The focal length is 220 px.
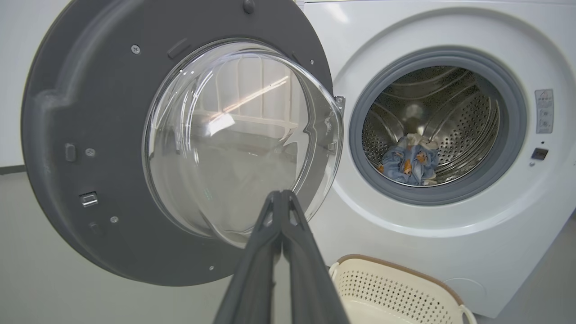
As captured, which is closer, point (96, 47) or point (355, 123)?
point (96, 47)

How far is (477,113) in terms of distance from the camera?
0.618m

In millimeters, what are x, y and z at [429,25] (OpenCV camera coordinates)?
(246, -226, 363)

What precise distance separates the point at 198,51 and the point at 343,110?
332 millimetres

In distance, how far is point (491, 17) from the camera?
0.325m

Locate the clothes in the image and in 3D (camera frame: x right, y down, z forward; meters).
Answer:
(409, 164), at (0.326, 0.021, 0.574)

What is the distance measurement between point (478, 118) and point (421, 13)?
450 millimetres

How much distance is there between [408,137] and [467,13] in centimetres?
31.3

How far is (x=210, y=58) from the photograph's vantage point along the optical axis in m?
0.221

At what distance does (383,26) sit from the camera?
1.241 feet

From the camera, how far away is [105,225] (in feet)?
0.622

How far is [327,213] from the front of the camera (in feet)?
1.867

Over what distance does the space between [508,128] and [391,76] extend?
22.8cm

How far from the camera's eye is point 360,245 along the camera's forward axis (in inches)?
22.23

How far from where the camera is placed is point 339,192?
1.768 feet

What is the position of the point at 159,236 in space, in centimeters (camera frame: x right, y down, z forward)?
(-13.6, 8.5, 23.0)

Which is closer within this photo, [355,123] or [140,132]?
[140,132]

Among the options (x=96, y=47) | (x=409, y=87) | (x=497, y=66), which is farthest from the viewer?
(x=409, y=87)
